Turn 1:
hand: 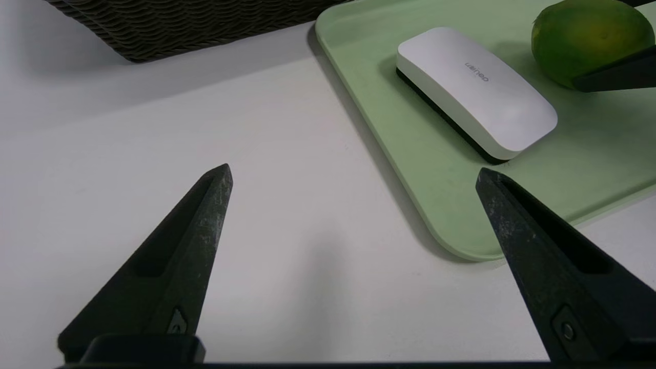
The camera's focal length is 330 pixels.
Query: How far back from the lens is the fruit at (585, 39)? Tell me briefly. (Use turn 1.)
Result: The depth of the fruit at (585, 39) is 9.4 inches.
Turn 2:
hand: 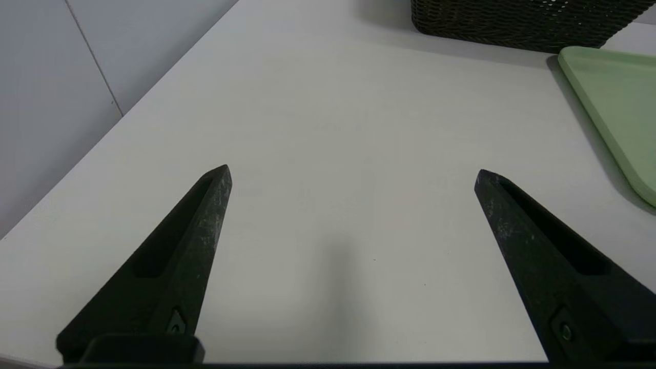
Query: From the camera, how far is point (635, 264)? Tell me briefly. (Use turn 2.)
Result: Looking through the camera, point (635, 264) is about 8.6 inches away.
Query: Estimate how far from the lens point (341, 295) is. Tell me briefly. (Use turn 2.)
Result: Point (341, 295) is at a depth of 7.5 inches.
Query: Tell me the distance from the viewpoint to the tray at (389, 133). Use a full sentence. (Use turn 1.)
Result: The distance from the camera to the tray at (389, 133) comes out to 10.2 inches.
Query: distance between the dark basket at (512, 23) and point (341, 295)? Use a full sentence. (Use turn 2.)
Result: The 3D distance between the dark basket at (512, 23) and point (341, 295) comes to 15.7 inches.
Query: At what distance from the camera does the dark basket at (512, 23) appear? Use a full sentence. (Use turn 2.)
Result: The image puts the dark basket at (512, 23) at a depth of 15.7 inches.
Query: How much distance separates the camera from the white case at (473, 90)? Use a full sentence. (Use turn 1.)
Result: The camera is separated from the white case at (473, 90) by 9.4 inches.
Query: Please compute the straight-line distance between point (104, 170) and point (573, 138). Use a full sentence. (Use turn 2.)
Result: The direct distance between point (104, 170) and point (573, 138) works out to 15.8 inches.
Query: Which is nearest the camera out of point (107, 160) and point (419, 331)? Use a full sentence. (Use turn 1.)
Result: Between point (107, 160) and point (419, 331), the one more in the foreground is point (419, 331).
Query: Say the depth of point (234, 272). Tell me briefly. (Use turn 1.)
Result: Point (234, 272) has a depth from the camera of 8.2 inches.
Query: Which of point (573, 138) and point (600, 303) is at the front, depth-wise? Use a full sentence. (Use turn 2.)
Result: From the camera's viewpoint, the closer of point (573, 138) and point (600, 303) is point (600, 303).
